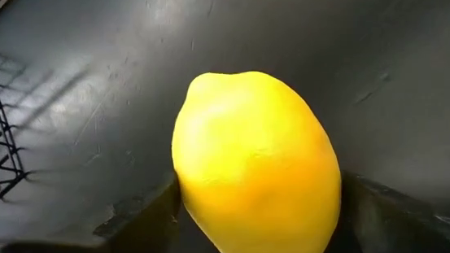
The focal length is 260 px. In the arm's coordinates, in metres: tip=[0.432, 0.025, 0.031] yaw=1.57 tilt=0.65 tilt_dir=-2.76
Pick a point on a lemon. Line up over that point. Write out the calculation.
Lemon: at (255, 160)
Going straight down, the gripper lands at: (262, 183)
Error right in the image ≈ 0.002 m
Error up in the image ≈ 0.006 m
Image right, in the arm's axes = (cos(yaw), sin(yaw)) = (cos(1.57), sin(1.57)) = (0.001, 1.000)
Image up, in the arm's axes = (-sin(yaw), cos(yaw)) = (-1.000, 0.001)
Move = error right · image right + error up · image up = 0.002 · (0.001, 1.000) + 0.006 · (-1.000, 0.001) = (-0.006, 0.002) m
Target = tip + move = (0.432, 0.025) + (-0.006, 0.002) = (0.426, 0.027) m
Distance to move = √((-0.006)² + 0.002²) = 0.006 m
Lined up before moving (within 0.02 m)? 0.006 < 0.02, so yes
